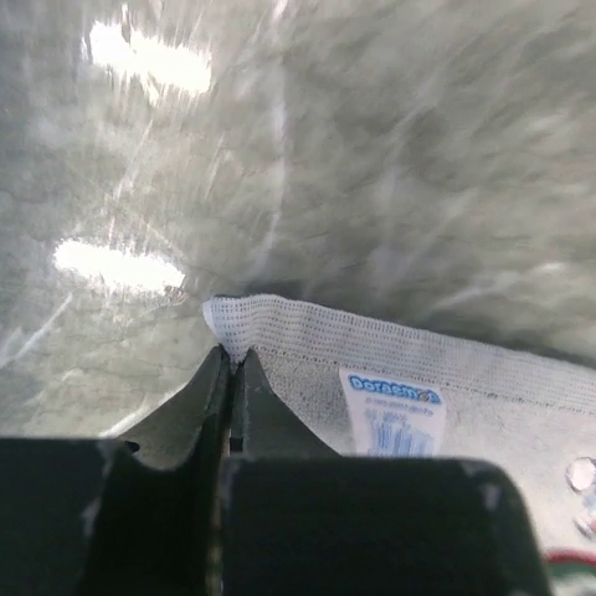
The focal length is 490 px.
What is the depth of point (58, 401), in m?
0.172
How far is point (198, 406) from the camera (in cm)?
9.6
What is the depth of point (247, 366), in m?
0.124
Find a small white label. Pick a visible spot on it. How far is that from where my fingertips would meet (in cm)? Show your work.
Where the fingertips would meet: pixel (237, 359), depth: about 14.9 cm
Small white label: pixel (397, 416), depth: about 16.6 cm
Ahead = object depth - fingertip depth = 16.6 - 14.9 = 1.7 cm
Right of the fingertips: about 5.4 cm
Down from the fingertips: about 2.2 cm
Distance = sqrt(ahead^2 + right^2 + down^2) = sqrt(1.7^2 + 5.4^2 + 2.2^2) = 6.1 cm
